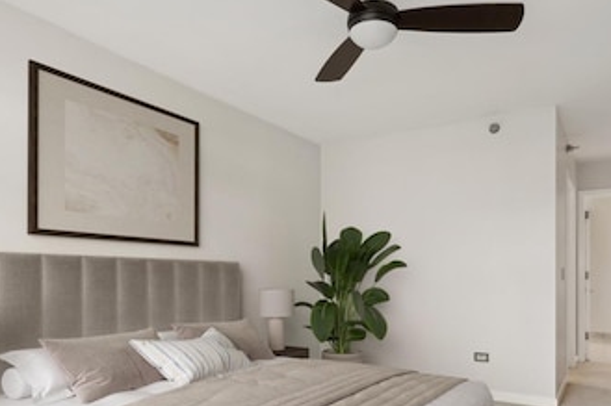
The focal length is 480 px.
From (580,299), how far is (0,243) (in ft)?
20.8

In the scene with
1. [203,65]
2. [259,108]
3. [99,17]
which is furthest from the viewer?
[259,108]

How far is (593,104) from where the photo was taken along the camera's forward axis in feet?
13.7

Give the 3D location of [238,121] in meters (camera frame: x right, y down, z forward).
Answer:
(-0.58, -0.68, 4.38)

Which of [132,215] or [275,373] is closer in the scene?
[275,373]

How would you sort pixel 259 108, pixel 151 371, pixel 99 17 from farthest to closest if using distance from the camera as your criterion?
pixel 259 108, pixel 99 17, pixel 151 371

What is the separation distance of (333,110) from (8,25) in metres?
2.48

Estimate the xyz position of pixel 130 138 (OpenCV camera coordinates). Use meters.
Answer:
(-1.17, -0.41, 3.35)

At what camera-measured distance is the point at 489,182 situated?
14.7 feet

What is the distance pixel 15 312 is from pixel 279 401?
5.17ft

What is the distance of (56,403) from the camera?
2150mm

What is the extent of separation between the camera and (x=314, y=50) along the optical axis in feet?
10.8

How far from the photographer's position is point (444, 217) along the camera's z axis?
4698 millimetres

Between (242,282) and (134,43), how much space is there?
6.54ft

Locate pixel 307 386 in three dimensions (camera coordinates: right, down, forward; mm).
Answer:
(11, 936, 2287)

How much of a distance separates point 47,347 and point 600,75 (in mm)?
4007

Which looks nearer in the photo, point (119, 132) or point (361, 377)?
point (361, 377)

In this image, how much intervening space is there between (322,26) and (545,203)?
2538 mm

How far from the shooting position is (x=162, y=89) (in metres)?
3.68

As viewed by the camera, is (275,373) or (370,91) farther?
(370,91)

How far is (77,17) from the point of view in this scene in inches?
117

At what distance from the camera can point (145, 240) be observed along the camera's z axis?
3364 millimetres

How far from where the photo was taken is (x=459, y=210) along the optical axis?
15.2 ft
